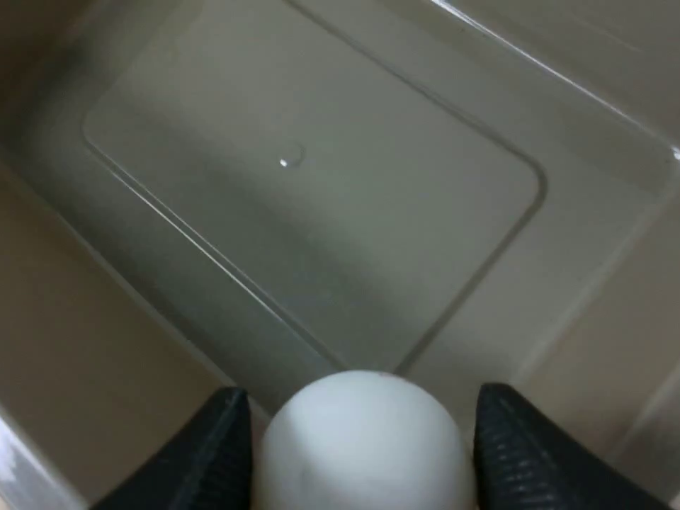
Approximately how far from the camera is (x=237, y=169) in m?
0.26

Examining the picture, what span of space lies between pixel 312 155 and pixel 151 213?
69 mm

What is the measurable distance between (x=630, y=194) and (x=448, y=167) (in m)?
0.06

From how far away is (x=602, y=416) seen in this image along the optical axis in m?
0.14

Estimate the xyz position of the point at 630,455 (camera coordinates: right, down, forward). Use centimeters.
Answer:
(5.6, 3.9, 12.4)

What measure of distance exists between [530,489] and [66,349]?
0.15m

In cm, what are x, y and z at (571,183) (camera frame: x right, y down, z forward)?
(8.2, -2.5, 22.8)

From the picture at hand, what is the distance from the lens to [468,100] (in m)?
0.24

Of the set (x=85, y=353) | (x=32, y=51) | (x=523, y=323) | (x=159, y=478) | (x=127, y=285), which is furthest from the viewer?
(x=32, y=51)

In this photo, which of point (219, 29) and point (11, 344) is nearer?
point (11, 344)

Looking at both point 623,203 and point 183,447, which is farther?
point 623,203

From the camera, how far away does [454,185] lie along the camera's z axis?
0.24 m

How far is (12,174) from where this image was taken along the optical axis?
278 millimetres

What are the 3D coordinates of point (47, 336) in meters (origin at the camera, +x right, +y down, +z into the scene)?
(-0.087, 0.024, 0.192)

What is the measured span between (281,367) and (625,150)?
0.472ft

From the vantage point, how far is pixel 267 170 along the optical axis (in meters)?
0.25

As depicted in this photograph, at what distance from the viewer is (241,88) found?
0.26m

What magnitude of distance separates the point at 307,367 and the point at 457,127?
0.10 meters

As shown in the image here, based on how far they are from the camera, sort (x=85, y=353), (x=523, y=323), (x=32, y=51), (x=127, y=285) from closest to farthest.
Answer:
(x=85, y=353) → (x=523, y=323) → (x=127, y=285) → (x=32, y=51)

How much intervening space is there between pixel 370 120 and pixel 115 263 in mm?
116

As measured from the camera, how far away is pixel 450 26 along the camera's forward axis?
0.25m

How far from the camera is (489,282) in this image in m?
0.23
